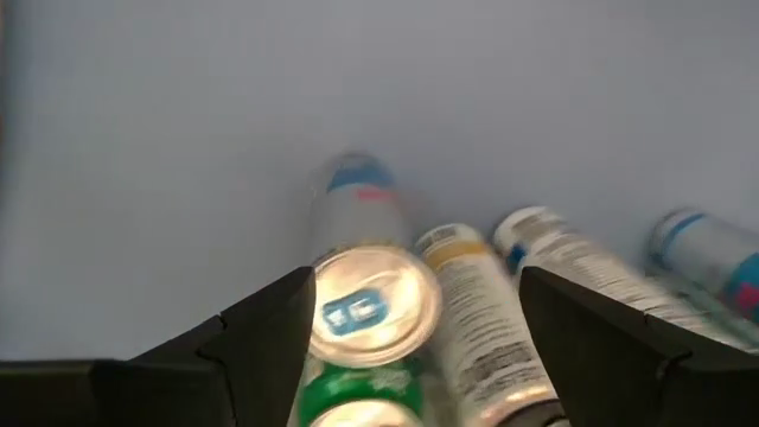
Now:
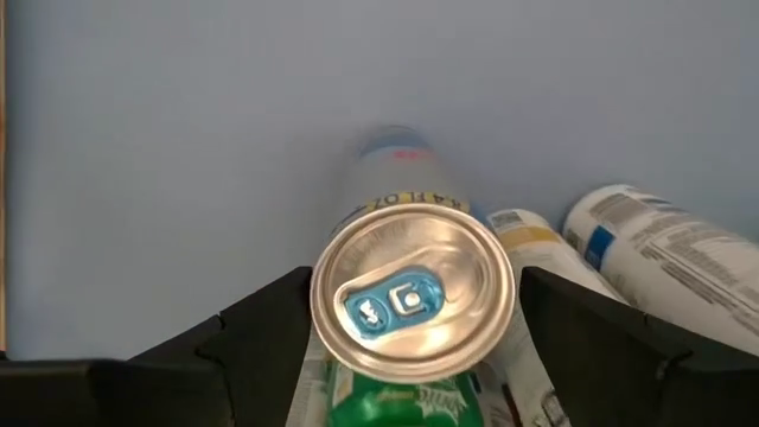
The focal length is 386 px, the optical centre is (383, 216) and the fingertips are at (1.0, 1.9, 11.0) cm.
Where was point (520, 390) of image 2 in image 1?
[447, 371]
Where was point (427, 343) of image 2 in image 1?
[378, 339]
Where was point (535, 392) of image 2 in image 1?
[456, 371]
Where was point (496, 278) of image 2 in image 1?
[425, 295]
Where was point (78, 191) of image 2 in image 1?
[67, 194]
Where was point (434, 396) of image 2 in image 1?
[386, 375]
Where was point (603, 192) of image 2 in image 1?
[523, 212]
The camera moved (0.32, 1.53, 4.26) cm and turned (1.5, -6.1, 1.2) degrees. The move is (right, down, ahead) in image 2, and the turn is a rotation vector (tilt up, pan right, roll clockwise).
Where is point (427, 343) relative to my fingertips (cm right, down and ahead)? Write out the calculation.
In image 1: (378, 339)
Lens distortion: small
Corrected for the turn = (378, 339) rotated by (-1.5, 6.1, -1.2) degrees = (422, 350)
Shift in y = 350 - 343 = 7 px, too small to triangulate
Depth by eye ≈ 10.1 cm
Right of the camera = (x - centre x) · depth / focal length = (427 - 383) · 10.1 / 386 = 1.2 cm
Down from the camera = (y - centre y) · depth / focal length = (343 - 216) · 10.1 / 386 = 3.3 cm
From the fingertips = (right, down, depth) - fingertips = (1.2, 3.3, 10.1) - (1.0, 1.9, 11.0) = (0.2, 1.4, -0.9) cm
Would the fingertips close on that exact spot? maybe
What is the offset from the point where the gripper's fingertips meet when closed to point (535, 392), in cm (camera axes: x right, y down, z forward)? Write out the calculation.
In image 1: (456, 371)
Lens distortion: small
Corrected for the turn = (456, 371) rotated by (-1.5, 6.1, -1.2) degrees = (504, 385)
Shift in x = 504 - 535 = -31 px
Pixels from centre = 504 - 383 = 121 px
Depth = (focal length · move right - pixels from centre · move ahead) / shift = (386 · 0.32 - 121 · 4.26) / (-31) = (123.52 - 515.46) / (-31) = -391.94 / (-31) = 12.6 cm
Right of the camera = (x - centre x) · depth / focal length = (535 - 383) · 12.6 / 386 = 5.0 cm
Down from the camera = (y - centre y) · depth / focal length = (392 - 216) · 12.6 / 386 = 5.7 cm
From the fingertips = (right, down, depth) - fingertips = (5.0, 5.7, 12.6) - (1.0, 1.9, 11.0) = (4.0, 3.8, 1.6) cm
Would the fingertips close on that exact spot? no
